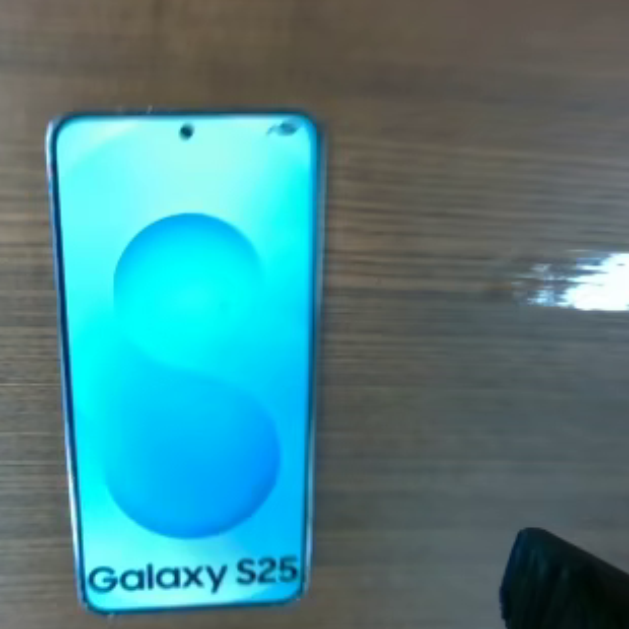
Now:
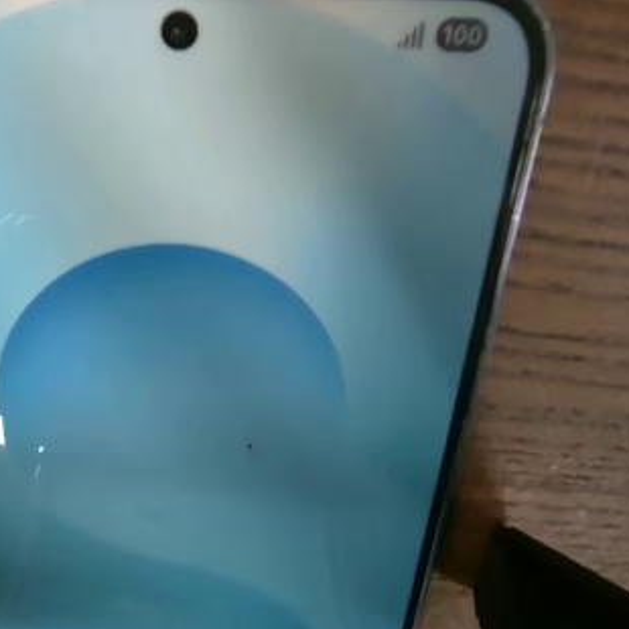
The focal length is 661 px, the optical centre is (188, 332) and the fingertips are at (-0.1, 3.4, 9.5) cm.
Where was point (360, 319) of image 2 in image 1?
[266, 242]
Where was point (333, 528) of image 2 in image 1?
[262, 348]
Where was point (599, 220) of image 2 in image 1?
[363, 199]
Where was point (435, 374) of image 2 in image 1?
[300, 267]
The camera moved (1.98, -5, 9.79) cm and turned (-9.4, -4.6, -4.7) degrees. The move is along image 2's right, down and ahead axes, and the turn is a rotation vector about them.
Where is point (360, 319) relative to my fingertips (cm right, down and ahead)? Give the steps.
Same point in image 1: (266, 242)
Lens distortion: small
Corrected for the turn = (266, 242) rotated by (9.4, 4.6, 4.7) degrees = (336, 135)
Parallax in y = 135 - 319 = -184 px
Pixels from centre = 135 - 332 = -197 px
Depth = (focal length * move down - pixels from centre * move ahead) / parallax = (661 * (-5) - (-197) * 9.79) / (-184) = (-3305 - (-1928.63)) / (-184) = -1376.37 / (-184) = 7.5 cm
Right of the camera = (x - centre x) * depth / focal length = (360 - 188) * 7.5 / 661 = 2.0 cm
Down from the camera = (y - centre y) * depth / focal length = (319 - 332) * 7.5 / 661 = -0.1 cm
Offset = (right, down, depth) - fingertips = (2.0, -0.1, 7.5) - (-0.1, 3.4, 9.5) = (2.1, -3.5, -2.0) cm
Is that point where the fingertips would close? no
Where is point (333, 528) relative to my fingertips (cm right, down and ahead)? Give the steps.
Same point in image 1: (262, 348)
Lens distortion: small
Corrected for the turn = (262, 348) rotated by (9.4, 4.6, 4.7) degrees = (320, 247)
Parallax in y = 247 - 528 = -281 px
Pixels from centre = 247 - 332 = -85 px
Depth = (focal length * move down - pixels from centre * move ahead) / parallax = (661 * (-5) - (-85) * 9.79) / (-281) = (-3305 - (-832.15)) / (-281) = -2472.85 / (-281) = 8.8 cm
Right of the camera = (x - centre x) * depth / focal length = (333 - 188) * 8.8 / 661 = 1.9 cm
Down from the camera = (y - centre y) * depth / focal length = (528 - 332) * 8.8 / 661 = 2.6 cm
Offset = (right, down, depth) - fingertips = (1.9, 2.6, 8.8) - (-0.1, 3.4, 9.5) = (2.0, -0.8, -0.7) cm
Is that point where the fingertips would close? maybe
